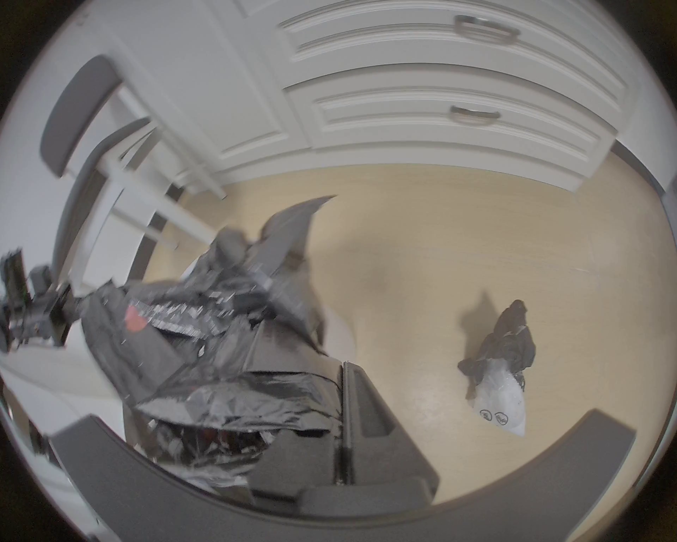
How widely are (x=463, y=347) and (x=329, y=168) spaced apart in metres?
0.570

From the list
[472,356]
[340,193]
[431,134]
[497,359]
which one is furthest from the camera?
[340,193]

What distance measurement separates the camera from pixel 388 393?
28.4 centimetres

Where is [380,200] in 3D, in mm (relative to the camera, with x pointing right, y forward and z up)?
(104, 425, 173)

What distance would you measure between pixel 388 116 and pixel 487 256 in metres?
0.365

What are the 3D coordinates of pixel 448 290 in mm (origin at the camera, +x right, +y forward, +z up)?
(209, 313, -37)

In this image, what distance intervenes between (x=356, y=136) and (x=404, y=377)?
53.5 centimetres

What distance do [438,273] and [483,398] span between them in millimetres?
233

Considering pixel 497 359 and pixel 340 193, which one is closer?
pixel 497 359

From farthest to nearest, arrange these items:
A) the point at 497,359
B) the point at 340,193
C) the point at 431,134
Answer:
the point at 340,193, the point at 431,134, the point at 497,359

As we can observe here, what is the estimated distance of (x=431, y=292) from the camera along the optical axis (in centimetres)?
32.3

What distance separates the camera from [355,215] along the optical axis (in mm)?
431

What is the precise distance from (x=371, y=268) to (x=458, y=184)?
312mm

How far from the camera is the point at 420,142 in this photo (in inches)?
14.26

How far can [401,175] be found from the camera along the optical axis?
0.433 meters

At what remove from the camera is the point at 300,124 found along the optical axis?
37.7 centimetres

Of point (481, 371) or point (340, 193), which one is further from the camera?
point (340, 193)

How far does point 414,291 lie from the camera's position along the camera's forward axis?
0.333 meters

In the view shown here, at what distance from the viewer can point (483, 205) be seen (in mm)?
342

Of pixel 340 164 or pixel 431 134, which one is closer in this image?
pixel 431 134

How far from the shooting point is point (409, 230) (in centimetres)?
37.7

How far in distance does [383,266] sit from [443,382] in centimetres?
24.7

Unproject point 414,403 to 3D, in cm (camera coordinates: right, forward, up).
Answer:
(13.4, 26.5, -23.2)
